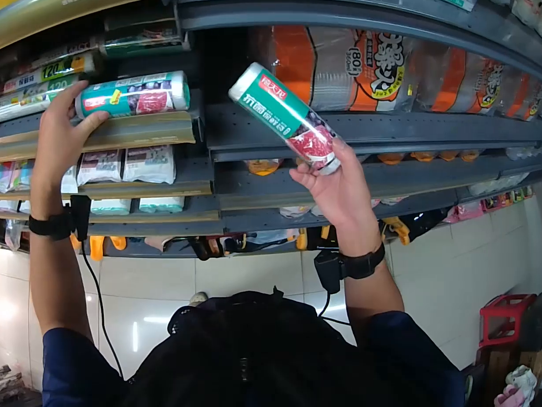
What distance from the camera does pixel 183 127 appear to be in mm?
356

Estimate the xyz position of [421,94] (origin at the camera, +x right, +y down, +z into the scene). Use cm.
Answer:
(34.5, -21.5, 49.3)

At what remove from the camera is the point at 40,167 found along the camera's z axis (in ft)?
0.83

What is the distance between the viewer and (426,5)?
0.23 metres

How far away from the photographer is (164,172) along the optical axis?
1.836 ft

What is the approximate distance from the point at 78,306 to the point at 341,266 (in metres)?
0.40

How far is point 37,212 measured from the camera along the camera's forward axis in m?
0.25

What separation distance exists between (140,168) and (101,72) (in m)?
0.24

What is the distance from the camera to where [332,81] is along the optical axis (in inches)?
16.02

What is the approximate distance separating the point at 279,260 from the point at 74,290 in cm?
117.3

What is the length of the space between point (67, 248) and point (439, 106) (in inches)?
29.61

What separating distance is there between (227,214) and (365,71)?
726 mm

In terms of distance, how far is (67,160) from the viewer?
27.7 cm

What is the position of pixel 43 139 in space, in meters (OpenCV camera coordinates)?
(-0.288, -0.076, 0.250)

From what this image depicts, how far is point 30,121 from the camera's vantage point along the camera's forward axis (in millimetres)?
335

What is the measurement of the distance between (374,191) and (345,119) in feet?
1.85

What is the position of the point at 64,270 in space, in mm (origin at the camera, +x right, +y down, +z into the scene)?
(-277, 105, 289)

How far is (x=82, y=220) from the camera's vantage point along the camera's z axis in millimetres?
338
